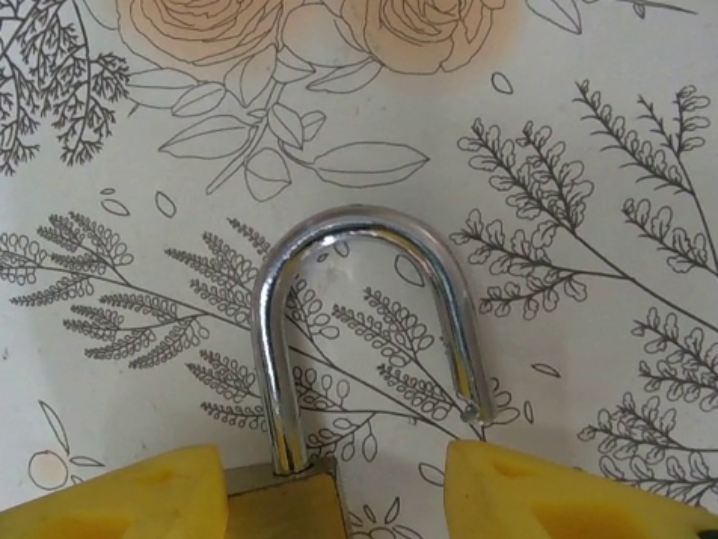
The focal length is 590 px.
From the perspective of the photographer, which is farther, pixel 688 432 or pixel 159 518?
pixel 688 432

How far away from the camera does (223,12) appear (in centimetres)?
10.8

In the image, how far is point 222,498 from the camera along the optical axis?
9.5 centimetres

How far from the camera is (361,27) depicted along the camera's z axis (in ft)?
0.348

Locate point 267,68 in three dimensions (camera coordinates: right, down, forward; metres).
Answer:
(-0.017, -0.037, 0.108)

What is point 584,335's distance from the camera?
105 millimetres

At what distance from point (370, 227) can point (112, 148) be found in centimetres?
5.3

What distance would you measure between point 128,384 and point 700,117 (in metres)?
0.114

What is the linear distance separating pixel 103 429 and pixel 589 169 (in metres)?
0.102

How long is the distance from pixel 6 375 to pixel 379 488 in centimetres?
7.7

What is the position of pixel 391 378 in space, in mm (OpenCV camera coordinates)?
(6, 20, 108)

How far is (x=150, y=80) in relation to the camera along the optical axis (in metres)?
0.110

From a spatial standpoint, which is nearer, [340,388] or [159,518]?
[159,518]

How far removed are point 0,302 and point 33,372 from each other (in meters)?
0.016

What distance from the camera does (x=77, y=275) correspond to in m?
0.113

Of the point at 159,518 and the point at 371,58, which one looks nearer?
the point at 159,518

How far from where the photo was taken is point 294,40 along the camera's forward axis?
0.352ft

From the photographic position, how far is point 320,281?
10.8cm

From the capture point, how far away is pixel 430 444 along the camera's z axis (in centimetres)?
10.8

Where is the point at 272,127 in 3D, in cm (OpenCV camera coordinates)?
(-1.6, -2.6, 10.8)

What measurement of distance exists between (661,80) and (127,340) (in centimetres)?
10.7
